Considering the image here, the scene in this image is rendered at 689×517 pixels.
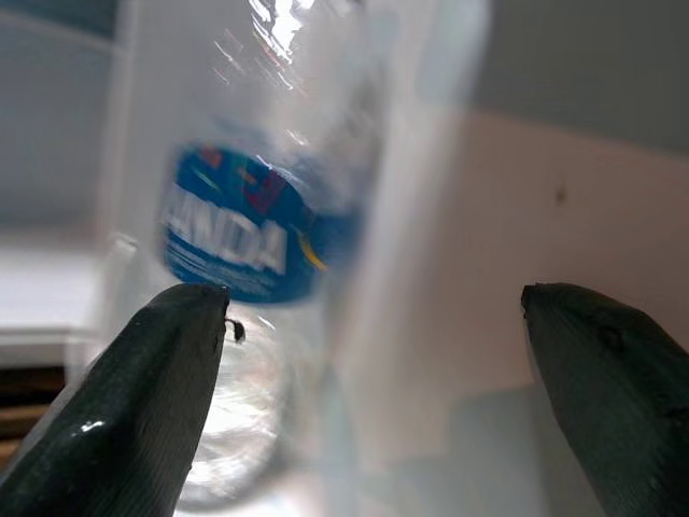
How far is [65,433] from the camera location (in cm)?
5.4

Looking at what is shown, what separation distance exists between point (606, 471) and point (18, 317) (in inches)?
14.05

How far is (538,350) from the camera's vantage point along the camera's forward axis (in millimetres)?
97

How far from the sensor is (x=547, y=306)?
0.298 ft

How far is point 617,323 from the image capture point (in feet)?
0.237

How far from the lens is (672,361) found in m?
0.064

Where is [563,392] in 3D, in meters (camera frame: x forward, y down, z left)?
(0.085, 0.027, -0.043)

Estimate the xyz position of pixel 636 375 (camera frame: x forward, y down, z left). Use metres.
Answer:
(0.064, 0.018, -0.043)

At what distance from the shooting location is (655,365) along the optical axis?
64mm

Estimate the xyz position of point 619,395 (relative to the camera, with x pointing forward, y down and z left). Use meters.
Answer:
(0.067, 0.022, -0.042)

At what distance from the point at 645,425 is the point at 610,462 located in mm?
12

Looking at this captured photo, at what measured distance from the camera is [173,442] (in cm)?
6.9

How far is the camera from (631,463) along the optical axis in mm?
66

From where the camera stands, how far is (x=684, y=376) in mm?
62

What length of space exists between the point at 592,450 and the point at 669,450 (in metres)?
0.017

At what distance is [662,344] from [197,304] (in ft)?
0.255

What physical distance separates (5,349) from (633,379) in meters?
0.364
